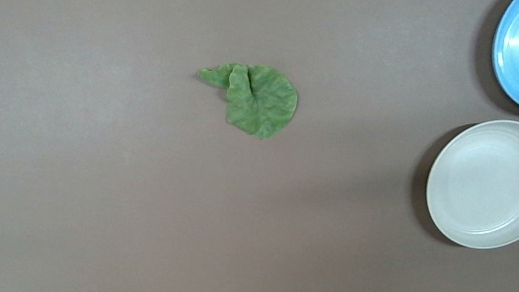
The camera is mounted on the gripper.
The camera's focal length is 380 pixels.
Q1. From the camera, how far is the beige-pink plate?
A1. Somewhere near 0.586 metres.

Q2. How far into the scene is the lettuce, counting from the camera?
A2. I'd estimate 0.565 metres.

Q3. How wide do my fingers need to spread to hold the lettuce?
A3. It's about 0.096 metres across.

